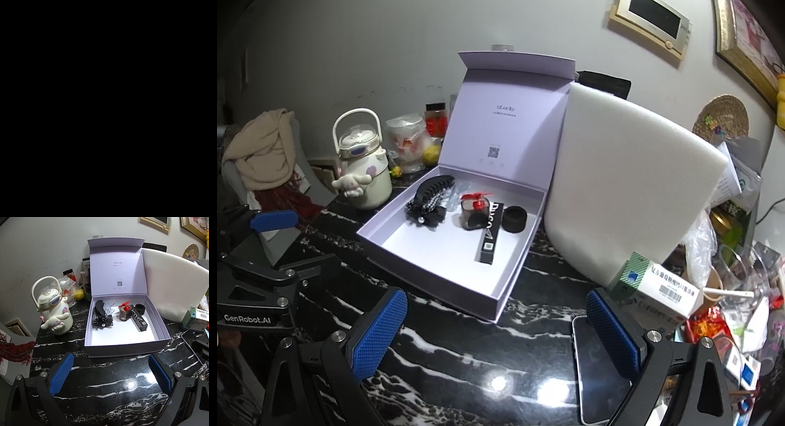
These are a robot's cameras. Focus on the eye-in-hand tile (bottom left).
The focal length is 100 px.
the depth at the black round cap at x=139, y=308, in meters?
0.366 meters

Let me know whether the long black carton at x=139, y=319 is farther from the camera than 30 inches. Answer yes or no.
no

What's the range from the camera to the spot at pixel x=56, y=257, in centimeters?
43.2 centimeters

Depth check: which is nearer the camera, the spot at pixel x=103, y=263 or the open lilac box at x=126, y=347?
the open lilac box at x=126, y=347

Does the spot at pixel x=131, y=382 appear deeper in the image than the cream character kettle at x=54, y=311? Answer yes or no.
no

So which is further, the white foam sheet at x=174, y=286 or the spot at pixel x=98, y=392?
the white foam sheet at x=174, y=286

